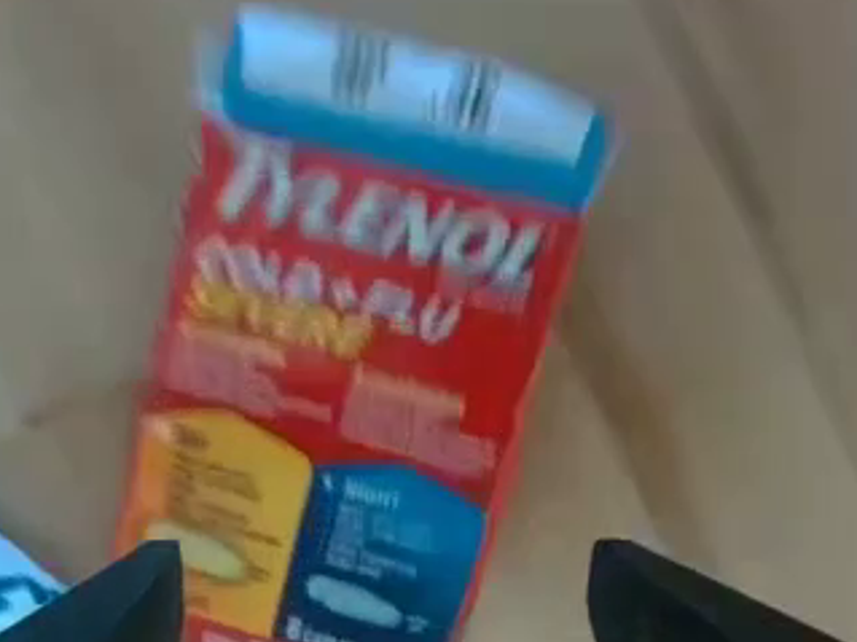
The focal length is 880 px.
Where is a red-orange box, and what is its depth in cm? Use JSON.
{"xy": [358, 457], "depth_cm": 18.2}
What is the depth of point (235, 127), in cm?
17.4
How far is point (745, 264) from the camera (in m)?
0.18
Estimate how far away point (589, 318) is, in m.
0.19
